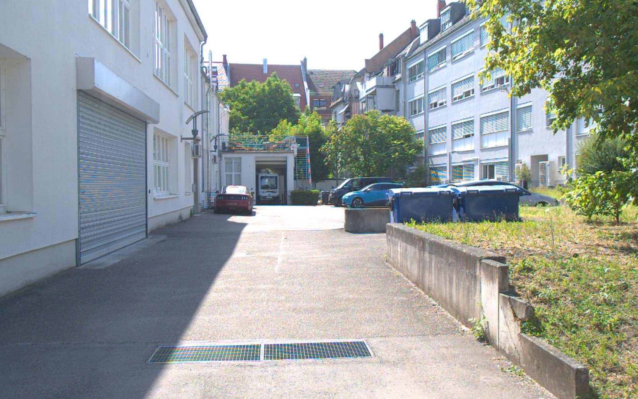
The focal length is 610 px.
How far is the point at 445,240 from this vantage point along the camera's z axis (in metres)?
8.26

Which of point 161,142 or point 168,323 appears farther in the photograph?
point 161,142

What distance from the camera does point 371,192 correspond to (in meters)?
38.8

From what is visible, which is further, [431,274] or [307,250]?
[307,250]

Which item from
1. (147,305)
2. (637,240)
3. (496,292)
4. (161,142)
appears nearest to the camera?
(496,292)

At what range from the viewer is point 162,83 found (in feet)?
65.8

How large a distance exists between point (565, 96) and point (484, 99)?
35.7 m

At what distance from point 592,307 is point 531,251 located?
1.68 m

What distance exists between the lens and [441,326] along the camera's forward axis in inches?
271

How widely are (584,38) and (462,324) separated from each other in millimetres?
3311

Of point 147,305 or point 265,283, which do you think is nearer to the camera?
point 147,305

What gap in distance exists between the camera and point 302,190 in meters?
53.7

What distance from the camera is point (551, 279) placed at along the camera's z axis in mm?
5845

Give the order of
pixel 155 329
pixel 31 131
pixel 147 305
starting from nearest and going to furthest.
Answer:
pixel 155 329 < pixel 147 305 < pixel 31 131

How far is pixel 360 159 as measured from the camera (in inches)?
2255

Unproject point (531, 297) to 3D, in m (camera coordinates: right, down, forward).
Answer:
(1.92, 0.85, 5.59)

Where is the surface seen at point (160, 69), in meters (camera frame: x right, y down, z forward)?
(-5.63, -4.42, 21.79)

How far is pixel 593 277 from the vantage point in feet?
18.6

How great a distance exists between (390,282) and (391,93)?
54.4 m

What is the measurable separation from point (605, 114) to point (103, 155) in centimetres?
1038

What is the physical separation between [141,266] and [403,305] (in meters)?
5.97

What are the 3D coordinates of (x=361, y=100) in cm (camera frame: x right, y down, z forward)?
(494, -1110, 7214)

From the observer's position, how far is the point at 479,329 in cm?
632
